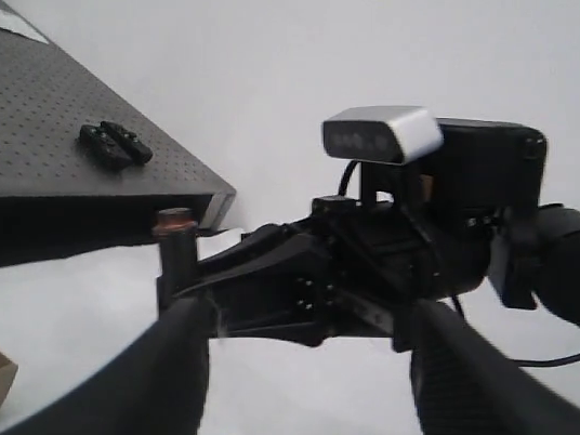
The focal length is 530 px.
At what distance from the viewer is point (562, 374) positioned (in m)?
0.72

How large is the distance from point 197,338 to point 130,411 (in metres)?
0.03

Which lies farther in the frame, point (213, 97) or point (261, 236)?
point (213, 97)

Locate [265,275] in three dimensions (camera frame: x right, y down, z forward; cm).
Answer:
(-1.1, 2.6, 24.3)

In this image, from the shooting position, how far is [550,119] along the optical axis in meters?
0.71

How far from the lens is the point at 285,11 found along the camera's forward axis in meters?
0.89

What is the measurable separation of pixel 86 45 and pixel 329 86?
58.4cm

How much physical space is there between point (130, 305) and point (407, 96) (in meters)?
0.49

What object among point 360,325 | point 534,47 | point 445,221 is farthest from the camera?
point 534,47

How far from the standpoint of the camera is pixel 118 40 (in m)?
1.09

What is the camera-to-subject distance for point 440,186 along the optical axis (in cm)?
26.2

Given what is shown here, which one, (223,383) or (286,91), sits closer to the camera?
(223,383)

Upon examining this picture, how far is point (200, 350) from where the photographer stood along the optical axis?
11.1 centimetres

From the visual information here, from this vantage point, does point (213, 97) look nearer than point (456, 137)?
No

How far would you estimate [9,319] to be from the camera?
51.1 cm

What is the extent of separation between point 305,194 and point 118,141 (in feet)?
1.02

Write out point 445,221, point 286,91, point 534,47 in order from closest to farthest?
point 445,221 < point 534,47 < point 286,91

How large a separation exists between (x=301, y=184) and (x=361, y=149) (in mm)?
647

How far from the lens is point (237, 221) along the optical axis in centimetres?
97.9

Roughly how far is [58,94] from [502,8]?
0.72 meters

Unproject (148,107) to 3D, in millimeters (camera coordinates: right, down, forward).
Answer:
(-280, -219, 1065)

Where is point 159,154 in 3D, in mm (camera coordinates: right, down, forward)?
(-225, -110, 930)

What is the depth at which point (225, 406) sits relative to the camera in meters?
0.56
